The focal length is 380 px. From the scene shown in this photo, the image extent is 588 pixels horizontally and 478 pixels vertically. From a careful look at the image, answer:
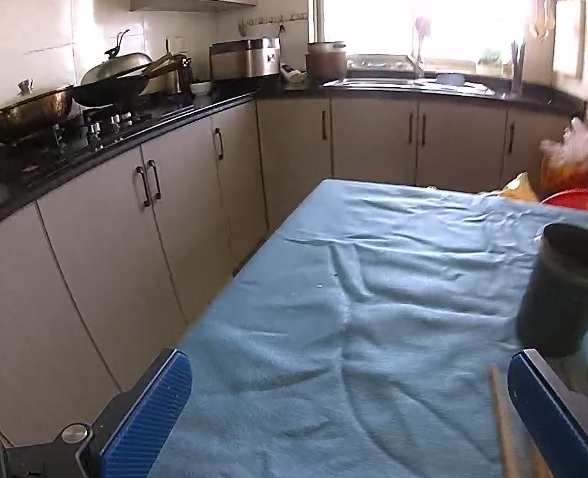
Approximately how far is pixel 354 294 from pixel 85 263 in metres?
0.795

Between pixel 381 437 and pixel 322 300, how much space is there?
0.166 meters

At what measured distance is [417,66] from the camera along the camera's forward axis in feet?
5.428

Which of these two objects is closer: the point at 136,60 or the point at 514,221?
the point at 514,221

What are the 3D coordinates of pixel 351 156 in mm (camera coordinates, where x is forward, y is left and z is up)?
(1601, -245, 359)

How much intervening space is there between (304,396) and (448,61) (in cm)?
205.2

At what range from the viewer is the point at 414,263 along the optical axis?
16.73 inches

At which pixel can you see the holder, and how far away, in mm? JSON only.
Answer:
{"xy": [567, 292], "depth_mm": 238}

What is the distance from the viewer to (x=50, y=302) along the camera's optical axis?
0.775 metres

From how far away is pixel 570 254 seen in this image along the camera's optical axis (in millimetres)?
276

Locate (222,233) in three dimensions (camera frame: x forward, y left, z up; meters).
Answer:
(1.548, 0.301, 0.024)

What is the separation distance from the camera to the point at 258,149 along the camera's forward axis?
1733 mm

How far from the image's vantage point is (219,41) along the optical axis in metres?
2.095

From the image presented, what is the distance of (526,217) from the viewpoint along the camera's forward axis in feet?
1.664

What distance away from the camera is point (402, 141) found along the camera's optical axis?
1.484m

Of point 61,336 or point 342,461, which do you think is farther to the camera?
point 61,336

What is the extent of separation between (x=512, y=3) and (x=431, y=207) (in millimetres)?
1788

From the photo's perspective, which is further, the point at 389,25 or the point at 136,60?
the point at 389,25
